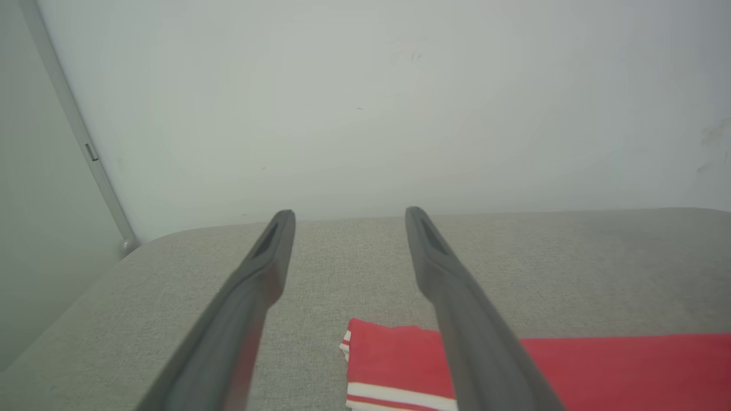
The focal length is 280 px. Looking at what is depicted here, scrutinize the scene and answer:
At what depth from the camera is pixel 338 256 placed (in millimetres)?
378

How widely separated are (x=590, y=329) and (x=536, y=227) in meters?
0.20

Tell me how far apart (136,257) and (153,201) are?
0.27 meters

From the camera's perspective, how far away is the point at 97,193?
0.57 metres

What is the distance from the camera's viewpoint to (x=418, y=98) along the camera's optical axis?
0.55 meters

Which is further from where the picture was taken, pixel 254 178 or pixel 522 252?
pixel 254 178

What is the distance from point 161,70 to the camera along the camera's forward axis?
0.51 m

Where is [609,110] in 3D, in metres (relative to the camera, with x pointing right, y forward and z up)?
(0.518, 0.572, 0.183)

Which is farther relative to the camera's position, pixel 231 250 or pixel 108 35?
pixel 108 35

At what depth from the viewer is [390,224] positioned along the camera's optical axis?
0.46 meters

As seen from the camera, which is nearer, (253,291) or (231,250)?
(253,291)

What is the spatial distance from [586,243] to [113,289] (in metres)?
0.63

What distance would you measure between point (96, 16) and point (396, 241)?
64.4 centimetres

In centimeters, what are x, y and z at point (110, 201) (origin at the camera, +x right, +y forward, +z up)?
(-56.4, 60.2, -1.1)

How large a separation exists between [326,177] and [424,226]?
532 millimetres

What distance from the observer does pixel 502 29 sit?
0.50 meters

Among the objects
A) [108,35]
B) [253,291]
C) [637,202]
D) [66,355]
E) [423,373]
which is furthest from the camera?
[637,202]

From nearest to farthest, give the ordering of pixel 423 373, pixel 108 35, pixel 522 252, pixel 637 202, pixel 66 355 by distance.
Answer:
pixel 423 373, pixel 66 355, pixel 522 252, pixel 108 35, pixel 637 202

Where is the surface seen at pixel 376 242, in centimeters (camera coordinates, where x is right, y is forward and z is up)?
(1.7, 40.6, -6.7)

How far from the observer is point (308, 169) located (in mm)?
603

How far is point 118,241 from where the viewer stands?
2.039 ft

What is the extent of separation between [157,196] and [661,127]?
45.00 inches

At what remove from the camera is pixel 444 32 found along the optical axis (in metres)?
0.50
